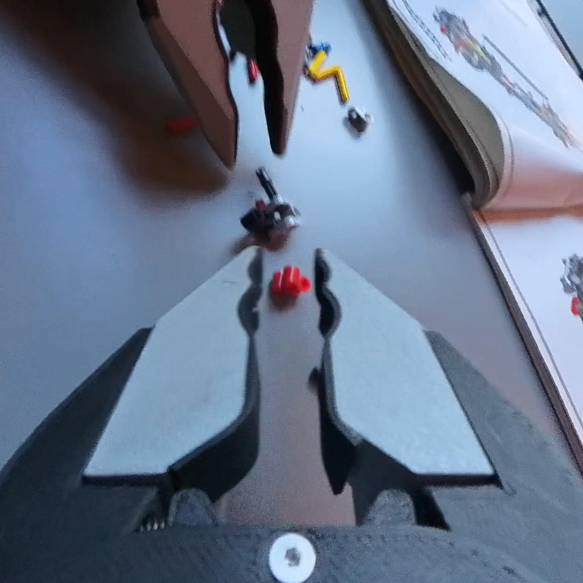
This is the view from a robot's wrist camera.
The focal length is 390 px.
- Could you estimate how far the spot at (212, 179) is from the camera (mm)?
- Around 191 mm.
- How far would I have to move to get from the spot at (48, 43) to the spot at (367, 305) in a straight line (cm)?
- Around 20.2 cm.
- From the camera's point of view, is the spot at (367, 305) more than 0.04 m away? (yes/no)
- Yes.
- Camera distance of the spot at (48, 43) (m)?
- Around 0.187 m.
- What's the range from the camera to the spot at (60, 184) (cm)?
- Around 16.4 cm.
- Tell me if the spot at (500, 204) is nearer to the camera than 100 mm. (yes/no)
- No.
